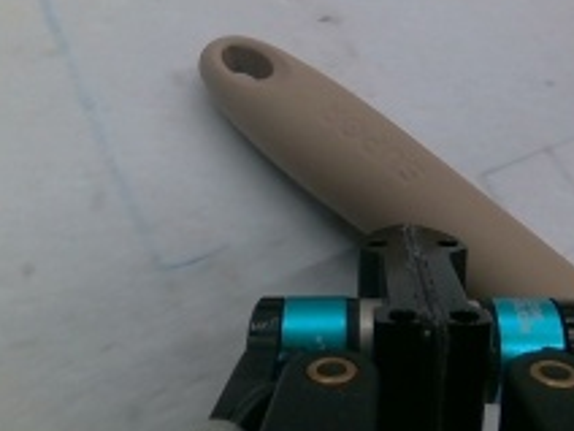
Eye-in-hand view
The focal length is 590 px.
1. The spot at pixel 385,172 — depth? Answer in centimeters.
10.1 centimetres
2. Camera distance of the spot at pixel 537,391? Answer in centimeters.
6.1 centimetres
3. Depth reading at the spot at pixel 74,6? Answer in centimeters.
14.5 centimetres
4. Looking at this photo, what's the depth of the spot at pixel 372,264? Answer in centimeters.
9.0 centimetres
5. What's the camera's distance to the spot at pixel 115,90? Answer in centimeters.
13.3 centimetres
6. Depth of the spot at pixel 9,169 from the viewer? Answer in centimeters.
12.2 centimetres
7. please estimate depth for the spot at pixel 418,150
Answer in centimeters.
10.5 centimetres
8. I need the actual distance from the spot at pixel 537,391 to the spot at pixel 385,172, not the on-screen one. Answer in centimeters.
4.9 centimetres
